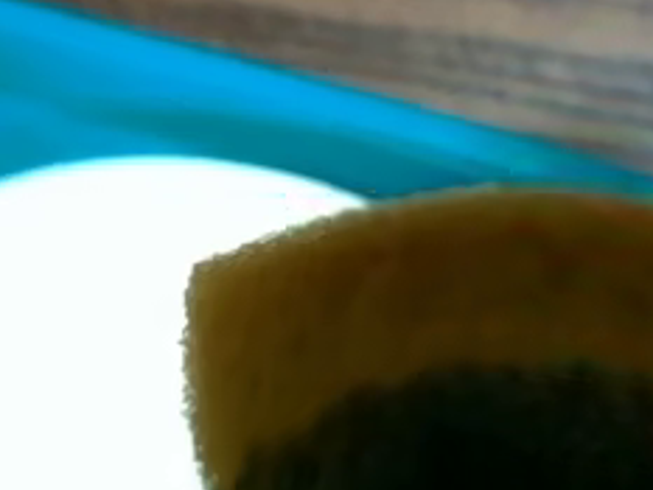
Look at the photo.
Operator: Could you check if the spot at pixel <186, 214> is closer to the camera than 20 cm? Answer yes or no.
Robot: yes
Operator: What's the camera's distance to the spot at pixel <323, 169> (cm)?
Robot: 16.9 cm
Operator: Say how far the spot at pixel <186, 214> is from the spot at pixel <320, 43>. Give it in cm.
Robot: 4.1 cm
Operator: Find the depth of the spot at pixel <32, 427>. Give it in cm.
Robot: 18.4 cm
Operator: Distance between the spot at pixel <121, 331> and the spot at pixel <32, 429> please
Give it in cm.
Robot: 2.6 cm
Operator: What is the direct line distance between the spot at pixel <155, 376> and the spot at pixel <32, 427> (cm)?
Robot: 2.7 cm
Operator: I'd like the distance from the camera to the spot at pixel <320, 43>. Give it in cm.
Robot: 17.6 cm
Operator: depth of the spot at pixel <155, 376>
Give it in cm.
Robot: 17.8 cm
